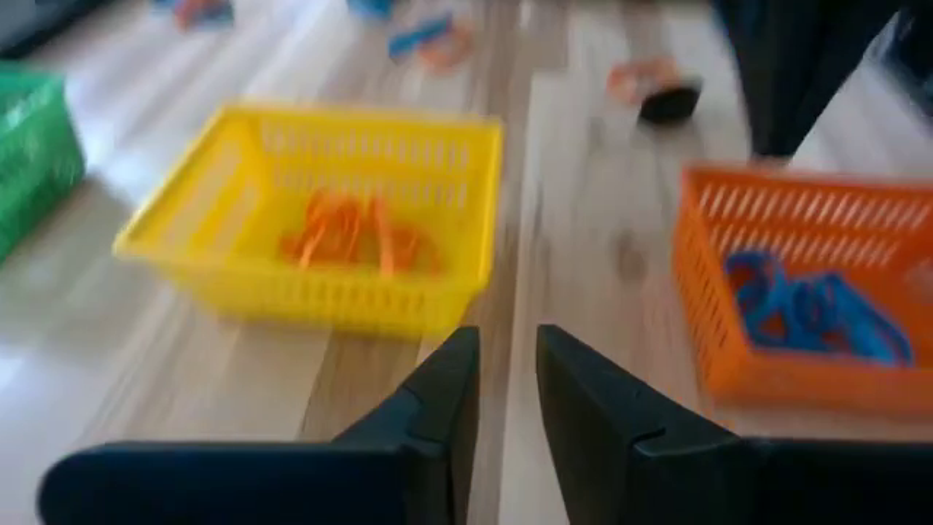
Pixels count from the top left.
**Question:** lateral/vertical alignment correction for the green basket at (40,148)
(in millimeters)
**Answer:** 248 to the left, 29 up

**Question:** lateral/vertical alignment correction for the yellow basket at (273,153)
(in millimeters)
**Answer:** 123 to the left, 24 up

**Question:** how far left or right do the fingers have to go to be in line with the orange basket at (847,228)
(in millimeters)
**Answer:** 191 to the right

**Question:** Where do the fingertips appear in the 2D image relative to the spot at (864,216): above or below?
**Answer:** below

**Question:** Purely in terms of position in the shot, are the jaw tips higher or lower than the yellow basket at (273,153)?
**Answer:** lower

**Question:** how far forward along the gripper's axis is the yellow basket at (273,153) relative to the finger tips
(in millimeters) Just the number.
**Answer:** 178

